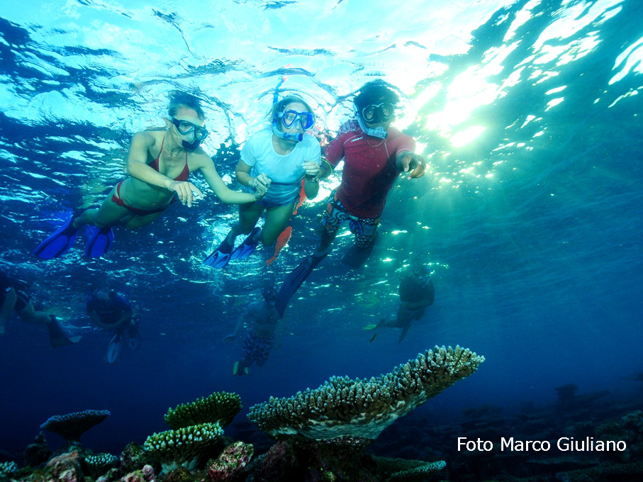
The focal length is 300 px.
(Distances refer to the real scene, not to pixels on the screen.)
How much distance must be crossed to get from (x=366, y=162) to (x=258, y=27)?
3.66 metres

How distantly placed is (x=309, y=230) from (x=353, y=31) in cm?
950

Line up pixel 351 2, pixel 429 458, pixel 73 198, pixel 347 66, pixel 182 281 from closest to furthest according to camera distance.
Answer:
pixel 351 2
pixel 347 66
pixel 429 458
pixel 73 198
pixel 182 281

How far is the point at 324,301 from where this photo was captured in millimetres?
28693

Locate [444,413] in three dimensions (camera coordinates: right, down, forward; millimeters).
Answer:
(10402, 14676, 25910)

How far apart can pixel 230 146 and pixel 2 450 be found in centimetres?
1506

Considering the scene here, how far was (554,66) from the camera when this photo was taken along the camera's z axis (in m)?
8.98

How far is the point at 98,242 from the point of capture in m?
9.00

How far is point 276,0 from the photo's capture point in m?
5.84

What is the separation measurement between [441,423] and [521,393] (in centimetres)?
4579

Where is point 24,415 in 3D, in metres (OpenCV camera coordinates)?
(-76.34, 44.63, 73.37)

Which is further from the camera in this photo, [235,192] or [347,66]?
[347,66]

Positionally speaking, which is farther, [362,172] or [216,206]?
[216,206]

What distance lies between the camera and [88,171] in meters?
9.73

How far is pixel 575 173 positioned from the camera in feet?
48.2

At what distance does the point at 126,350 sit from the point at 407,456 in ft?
161

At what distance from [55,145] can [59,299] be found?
1887 cm

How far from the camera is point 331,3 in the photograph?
6053 mm

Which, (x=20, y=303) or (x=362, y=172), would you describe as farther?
(x=20, y=303)

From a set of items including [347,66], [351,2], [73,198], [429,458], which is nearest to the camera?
[351,2]

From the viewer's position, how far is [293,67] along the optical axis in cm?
724

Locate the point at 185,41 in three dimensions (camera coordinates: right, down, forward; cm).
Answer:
(-297, -433, 637)

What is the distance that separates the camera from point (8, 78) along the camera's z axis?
6.76m
